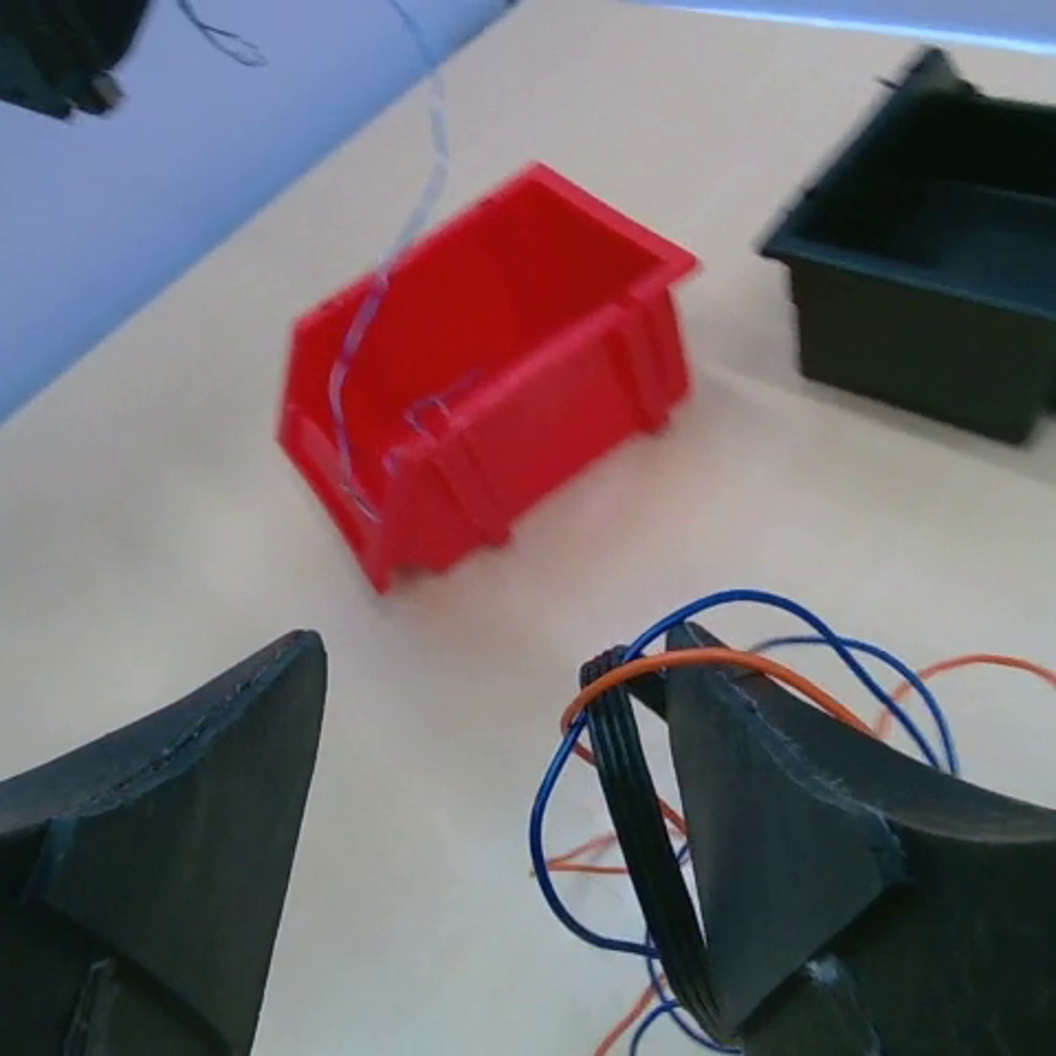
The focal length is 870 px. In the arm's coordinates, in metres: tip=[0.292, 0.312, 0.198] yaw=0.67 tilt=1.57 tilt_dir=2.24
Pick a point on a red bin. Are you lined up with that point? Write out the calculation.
Red bin: at (566, 295)
Where the gripper would land if lowered straight down: (665, 931)
Error right in the image ≈ -0.015 m
Error up in the image ≈ 0.308 m
Image right, in the arm's axes = (cos(yaw), sin(yaw)) = (cos(0.67), sin(0.67)) = (0.784, 0.621)
Image up, in the arm's axes = (-sin(yaw), cos(yaw)) = (-0.621, 0.784)
Move = error right × image right + error up × image up = -0.015 × (0.784, 0.621) + 0.308 × (-0.621, 0.784) = (-0.203, 0.232) m
New position = tip + move = (0.292, 0.312) + (-0.203, 0.232) = (0.089, 0.544) m
Length of the move = √((-0.203)² + 0.232²) = 0.308 m
Lined up (within 0.02 m)? 0.308 ≥ 0.02, so no
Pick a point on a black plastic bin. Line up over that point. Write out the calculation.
Black plastic bin: at (962, 251)
Where the gripper would land if lowered straight down: (665, 931)
Error right in the image ≈ 0.173 m
Error up in the image ≈ 0.279 m
Image right, in the arm's axes = (cos(yaw), sin(yaw)) = (cos(0.67), sin(0.67)) = (0.784, 0.621)
Image up, in the arm's axes = (-sin(yaw), cos(yaw)) = (-0.621, 0.784)
Move = error right × image right + error up × image up = 0.173 × (0.784, 0.621) + 0.279 × (-0.621, 0.784) = (-0.038, 0.326) m
New position = tip + move = (0.292, 0.312) + (-0.038, 0.326) = (0.254, 0.638) m
Length of the move = √((-0.038)² + 0.326²) = 0.328 m
Already lined up (within 0.02 m)? 0.328 ≥ 0.02, so no
